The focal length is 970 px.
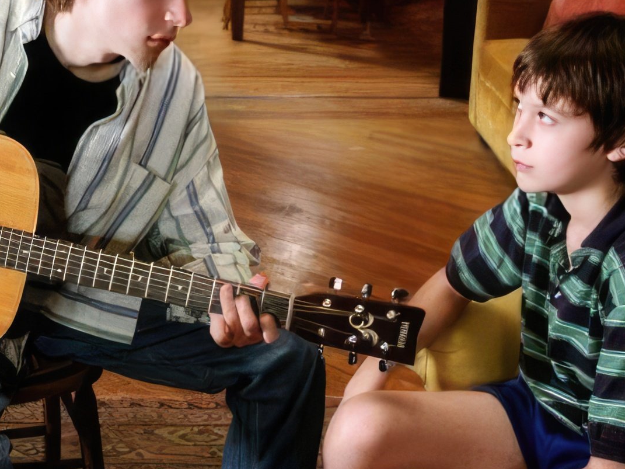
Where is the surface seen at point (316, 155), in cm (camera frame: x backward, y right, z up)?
(-401, 1, 33)

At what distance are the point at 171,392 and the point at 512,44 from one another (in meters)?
2.19

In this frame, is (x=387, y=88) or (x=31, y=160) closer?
(x=31, y=160)

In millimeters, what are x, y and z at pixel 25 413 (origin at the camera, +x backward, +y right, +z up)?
(-2158, -649, -406)

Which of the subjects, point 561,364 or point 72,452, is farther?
point 72,452

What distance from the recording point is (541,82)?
1.26m

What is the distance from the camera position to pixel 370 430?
51.6 inches

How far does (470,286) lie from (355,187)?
228cm

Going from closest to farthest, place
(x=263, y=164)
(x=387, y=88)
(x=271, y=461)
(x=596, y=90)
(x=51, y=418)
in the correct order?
(x=596, y=90) → (x=271, y=461) → (x=51, y=418) → (x=263, y=164) → (x=387, y=88)

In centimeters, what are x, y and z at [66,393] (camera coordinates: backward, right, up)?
(-154, -40, -26)

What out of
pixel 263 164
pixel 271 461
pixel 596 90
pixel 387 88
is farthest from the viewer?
pixel 387 88

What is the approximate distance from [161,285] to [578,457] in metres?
0.60

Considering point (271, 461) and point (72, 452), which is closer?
point (271, 461)

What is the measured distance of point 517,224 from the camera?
4.64 ft

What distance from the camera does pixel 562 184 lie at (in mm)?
1275

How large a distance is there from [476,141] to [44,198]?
3.01 m

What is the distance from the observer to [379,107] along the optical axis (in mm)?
4633

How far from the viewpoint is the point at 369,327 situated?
128 centimetres

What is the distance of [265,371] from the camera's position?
1448 mm

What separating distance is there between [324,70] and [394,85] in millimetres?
402

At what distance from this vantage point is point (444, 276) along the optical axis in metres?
1.49

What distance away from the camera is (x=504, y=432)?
1397mm

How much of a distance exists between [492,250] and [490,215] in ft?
0.17
